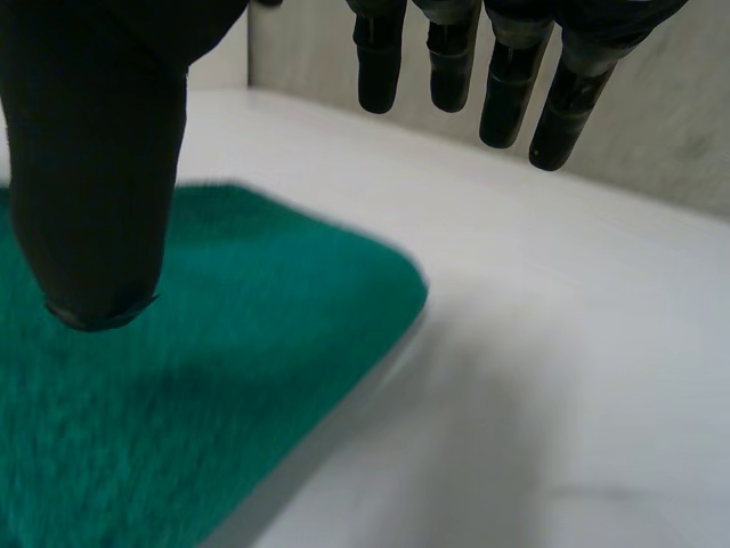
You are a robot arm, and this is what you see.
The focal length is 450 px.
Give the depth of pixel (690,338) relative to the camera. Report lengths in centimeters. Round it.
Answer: Close to 29 centimeters.
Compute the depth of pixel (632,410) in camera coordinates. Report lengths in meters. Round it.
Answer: The depth is 0.22 meters.
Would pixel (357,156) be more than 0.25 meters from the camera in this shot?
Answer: Yes
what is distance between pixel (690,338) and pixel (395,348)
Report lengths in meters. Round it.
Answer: ~0.20 meters
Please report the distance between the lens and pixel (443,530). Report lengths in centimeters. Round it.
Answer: The camera is 16 centimeters from pixel (443,530).
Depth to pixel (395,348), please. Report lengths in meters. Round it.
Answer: About 0.24 meters from the camera.
